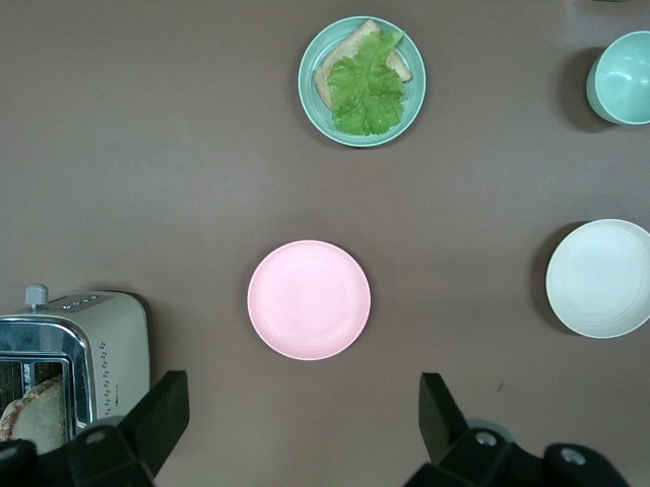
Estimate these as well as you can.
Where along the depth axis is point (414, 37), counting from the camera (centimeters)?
That's 62.6 centimeters.
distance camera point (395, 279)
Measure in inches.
I'd estimate 26.0 inches.
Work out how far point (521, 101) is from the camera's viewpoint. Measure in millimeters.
Depth: 636 millimeters.
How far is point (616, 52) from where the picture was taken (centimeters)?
Close to 60.9 centimeters.
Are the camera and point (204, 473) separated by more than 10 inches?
yes
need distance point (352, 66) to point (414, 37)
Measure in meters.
approx 0.121 meters
